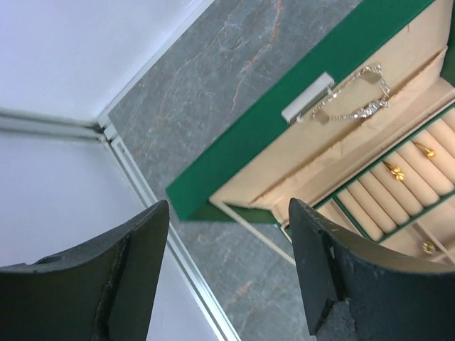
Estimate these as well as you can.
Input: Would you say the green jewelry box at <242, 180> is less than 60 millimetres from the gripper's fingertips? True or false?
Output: False.
